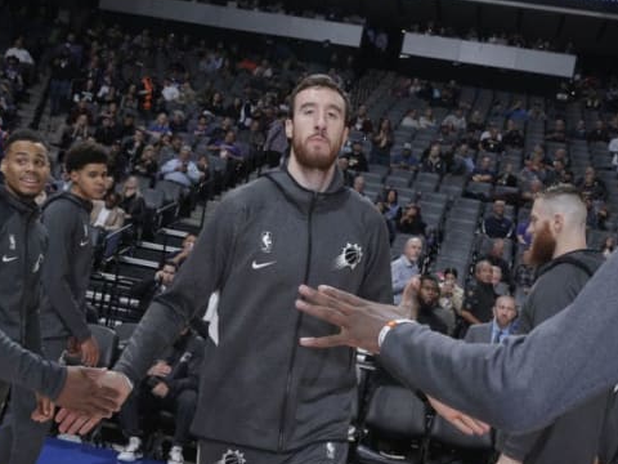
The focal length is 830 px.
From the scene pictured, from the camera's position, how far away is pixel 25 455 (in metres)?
4.14

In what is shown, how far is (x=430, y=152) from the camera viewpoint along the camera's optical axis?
1449cm

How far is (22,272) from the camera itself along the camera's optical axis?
3823 millimetres

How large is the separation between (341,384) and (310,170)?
2.54 feet

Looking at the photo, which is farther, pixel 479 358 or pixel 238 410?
pixel 238 410

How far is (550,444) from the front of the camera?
3698 mm

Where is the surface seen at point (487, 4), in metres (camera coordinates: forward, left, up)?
(19.78, -4.23, 5.39)

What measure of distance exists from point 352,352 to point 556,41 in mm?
20040

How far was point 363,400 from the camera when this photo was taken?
21.8 ft

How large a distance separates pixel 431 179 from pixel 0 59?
991 cm

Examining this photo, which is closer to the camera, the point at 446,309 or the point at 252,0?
the point at 446,309

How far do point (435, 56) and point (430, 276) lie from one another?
1430cm

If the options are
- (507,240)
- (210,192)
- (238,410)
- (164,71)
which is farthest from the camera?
(164,71)

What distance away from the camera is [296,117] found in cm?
306

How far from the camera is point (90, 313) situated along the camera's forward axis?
7.45 m

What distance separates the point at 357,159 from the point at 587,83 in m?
9.10

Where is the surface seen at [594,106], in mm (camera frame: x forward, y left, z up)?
(19176, -6528, 2876)

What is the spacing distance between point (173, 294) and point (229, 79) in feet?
56.9

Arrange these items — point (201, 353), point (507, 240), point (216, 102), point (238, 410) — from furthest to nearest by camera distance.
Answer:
point (216, 102), point (507, 240), point (201, 353), point (238, 410)

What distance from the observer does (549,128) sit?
701 inches

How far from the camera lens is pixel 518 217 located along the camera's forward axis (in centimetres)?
1237

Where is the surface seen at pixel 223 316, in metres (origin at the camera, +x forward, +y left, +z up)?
(2.95, 0.31, -0.30)

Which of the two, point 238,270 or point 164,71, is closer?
point 238,270
